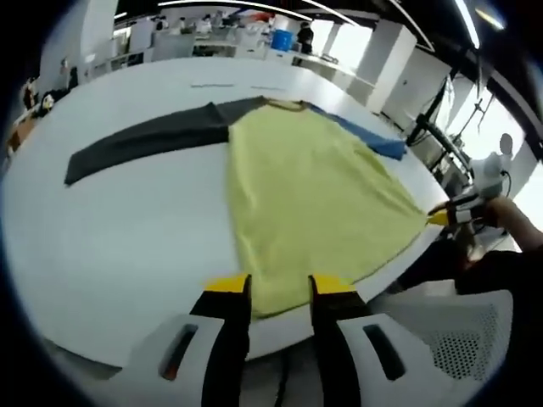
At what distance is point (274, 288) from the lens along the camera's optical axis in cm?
15.4

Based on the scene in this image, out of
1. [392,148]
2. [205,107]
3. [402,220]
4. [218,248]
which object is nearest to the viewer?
[218,248]

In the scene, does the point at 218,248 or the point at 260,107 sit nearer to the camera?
the point at 218,248

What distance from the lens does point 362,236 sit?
0.217 m

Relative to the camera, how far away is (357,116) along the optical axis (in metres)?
0.548

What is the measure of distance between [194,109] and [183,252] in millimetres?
293

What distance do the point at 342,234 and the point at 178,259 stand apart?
0.613ft

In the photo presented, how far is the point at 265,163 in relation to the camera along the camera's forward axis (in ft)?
0.827

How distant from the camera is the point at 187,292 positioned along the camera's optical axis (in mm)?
130

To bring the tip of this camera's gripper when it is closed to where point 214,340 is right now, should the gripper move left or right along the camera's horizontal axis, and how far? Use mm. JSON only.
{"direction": "left", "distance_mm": 22}

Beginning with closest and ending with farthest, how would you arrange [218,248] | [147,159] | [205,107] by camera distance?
[218,248] < [147,159] < [205,107]

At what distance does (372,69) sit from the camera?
9.850ft

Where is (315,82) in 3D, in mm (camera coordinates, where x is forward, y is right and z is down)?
(722, 174, -563)

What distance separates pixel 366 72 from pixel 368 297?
4850 mm

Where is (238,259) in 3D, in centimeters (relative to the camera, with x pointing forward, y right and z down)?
(16.5, -3.9, 5.7)

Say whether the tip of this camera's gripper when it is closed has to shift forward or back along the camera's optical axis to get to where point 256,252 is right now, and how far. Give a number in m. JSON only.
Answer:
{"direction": "forward", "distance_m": 0.048}

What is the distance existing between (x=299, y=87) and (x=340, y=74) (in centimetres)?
268.0

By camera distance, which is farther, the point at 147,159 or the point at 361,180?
the point at 361,180

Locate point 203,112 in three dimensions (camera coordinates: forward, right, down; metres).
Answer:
(0.305, -0.150, -0.174)

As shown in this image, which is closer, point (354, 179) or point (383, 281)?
point (383, 281)

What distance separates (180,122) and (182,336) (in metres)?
0.325

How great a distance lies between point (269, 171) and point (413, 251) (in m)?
0.268

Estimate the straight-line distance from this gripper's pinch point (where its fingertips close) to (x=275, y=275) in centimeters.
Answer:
4.3

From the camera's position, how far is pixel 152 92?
0.332m

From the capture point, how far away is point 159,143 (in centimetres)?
22.3

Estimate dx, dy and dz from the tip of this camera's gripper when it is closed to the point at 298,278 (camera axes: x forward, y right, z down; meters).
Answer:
(0.040, 0.021, 0.026)

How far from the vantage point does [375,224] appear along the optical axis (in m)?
0.239
